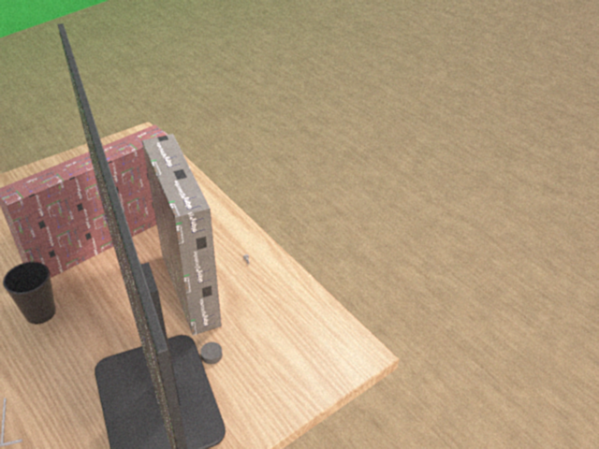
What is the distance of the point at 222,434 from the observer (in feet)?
3.09

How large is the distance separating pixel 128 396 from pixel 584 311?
1798 millimetres

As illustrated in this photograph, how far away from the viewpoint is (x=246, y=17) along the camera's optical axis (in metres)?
4.01

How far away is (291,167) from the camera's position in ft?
9.28

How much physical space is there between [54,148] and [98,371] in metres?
2.13

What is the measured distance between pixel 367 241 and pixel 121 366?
5.135 ft

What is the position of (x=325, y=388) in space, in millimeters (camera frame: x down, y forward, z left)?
(269, 1018, -42)

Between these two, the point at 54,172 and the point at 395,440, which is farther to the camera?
the point at 395,440

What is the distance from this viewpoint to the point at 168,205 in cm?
93.2

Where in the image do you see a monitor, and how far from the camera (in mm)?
(129, 367), 1029 mm

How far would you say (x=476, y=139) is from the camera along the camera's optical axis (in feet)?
9.95

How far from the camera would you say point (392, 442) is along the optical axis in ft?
6.04

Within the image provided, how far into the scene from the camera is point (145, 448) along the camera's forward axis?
3.029 feet

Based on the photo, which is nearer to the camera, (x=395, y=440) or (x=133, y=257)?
(x=133, y=257)

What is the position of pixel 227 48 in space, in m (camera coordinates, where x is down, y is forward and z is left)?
(-1.048, 3.689, 0.425)

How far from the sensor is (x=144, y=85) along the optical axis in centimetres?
334.5

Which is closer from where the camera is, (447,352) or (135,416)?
(135,416)

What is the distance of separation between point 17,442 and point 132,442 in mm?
174

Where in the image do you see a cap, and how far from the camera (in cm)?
[211,353], 104.7 cm
